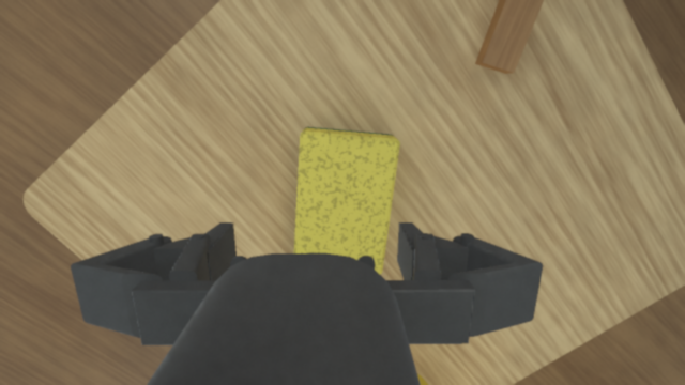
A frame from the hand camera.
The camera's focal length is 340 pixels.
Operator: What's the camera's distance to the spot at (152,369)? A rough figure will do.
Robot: 12 inches
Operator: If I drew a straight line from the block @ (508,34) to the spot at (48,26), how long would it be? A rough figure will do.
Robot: 12 inches
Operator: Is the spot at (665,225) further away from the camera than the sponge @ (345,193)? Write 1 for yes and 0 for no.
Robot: 1
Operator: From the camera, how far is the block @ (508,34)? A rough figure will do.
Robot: 9 inches
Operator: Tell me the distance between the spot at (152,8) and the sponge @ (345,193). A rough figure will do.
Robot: 7 inches
